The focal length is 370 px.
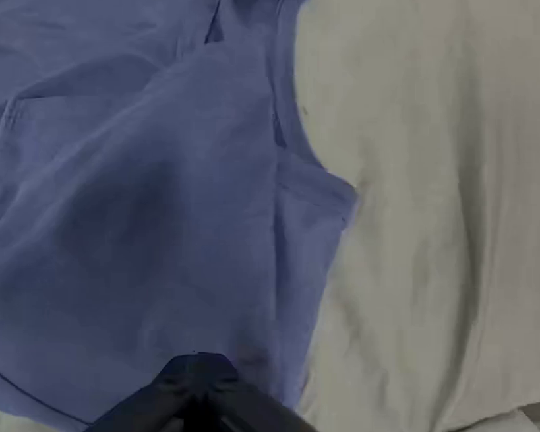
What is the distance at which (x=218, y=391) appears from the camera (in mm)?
84

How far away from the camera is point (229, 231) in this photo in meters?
0.179

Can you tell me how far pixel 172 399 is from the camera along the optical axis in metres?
0.080

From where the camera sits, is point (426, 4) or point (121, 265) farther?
point (426, 4)

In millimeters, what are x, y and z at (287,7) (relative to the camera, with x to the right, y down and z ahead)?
(18, -151, 248)

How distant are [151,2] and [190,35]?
5.9 cm

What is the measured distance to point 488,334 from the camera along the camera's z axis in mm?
169

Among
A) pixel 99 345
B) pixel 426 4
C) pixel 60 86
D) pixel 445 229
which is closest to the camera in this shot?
pixel 99 345

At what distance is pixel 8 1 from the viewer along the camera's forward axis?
273 mm

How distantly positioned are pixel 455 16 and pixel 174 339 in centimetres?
31.1

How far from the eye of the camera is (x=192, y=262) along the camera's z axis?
175 mm

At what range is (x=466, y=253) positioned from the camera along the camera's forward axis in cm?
18.4

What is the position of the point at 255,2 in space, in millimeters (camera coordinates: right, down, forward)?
(-5, -157, 250)

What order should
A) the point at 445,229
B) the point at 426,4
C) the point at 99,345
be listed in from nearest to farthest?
1. the point at 99,345
2. the point at 445,229
3. the point at 426,4

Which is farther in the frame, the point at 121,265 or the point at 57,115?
the point at 57,115

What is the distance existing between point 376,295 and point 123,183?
138 millimetres

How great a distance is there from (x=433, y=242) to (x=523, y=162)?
0.308 ft

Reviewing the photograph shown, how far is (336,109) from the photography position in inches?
8.43

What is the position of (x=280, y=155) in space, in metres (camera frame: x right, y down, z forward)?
(0.006, -0.032, 0.199)

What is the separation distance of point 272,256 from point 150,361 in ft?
0.244

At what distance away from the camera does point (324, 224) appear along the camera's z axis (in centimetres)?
18.5

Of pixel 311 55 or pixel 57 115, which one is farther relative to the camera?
pixel 311 55

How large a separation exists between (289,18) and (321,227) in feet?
0.512
